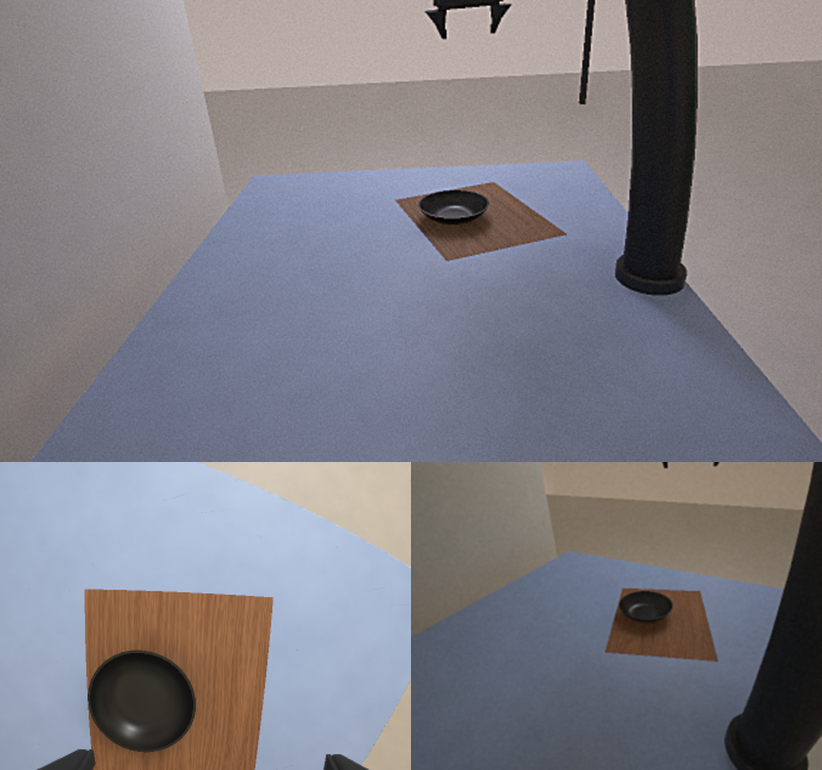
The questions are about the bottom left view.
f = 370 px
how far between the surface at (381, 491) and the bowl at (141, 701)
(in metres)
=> Approximately 0.923 m.
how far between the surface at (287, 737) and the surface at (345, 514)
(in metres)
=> Approximately 0.759 m.
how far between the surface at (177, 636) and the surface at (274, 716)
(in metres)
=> Approximately 0.152 m.
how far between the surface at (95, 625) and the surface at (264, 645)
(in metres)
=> Approximately 0.195 m.
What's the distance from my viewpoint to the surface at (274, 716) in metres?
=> Approximately 0.432 m.
